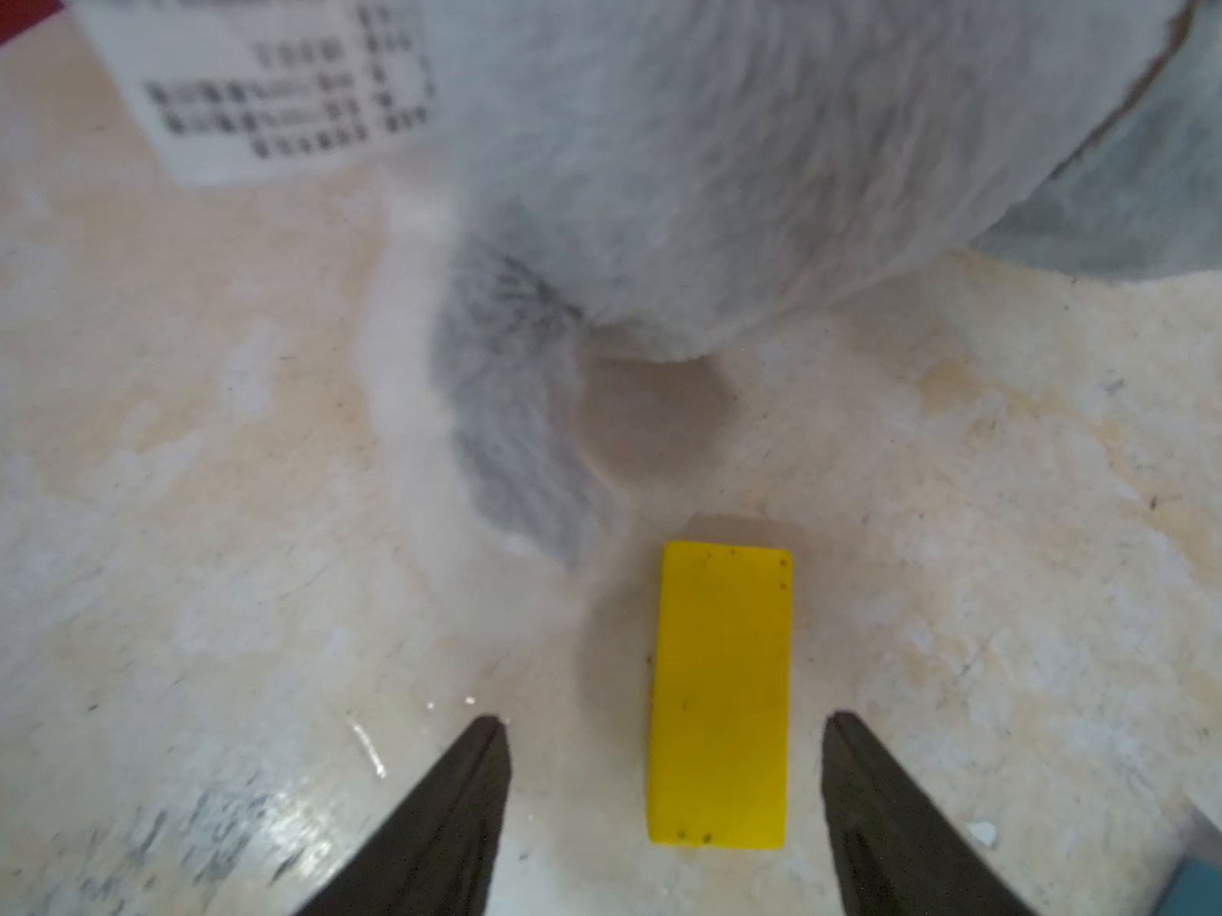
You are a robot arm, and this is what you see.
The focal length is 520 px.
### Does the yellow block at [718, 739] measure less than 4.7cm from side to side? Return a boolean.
true

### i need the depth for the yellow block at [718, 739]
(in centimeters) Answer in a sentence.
The yellow block at [718, 739] appears at a camera distance of 11.6cm.

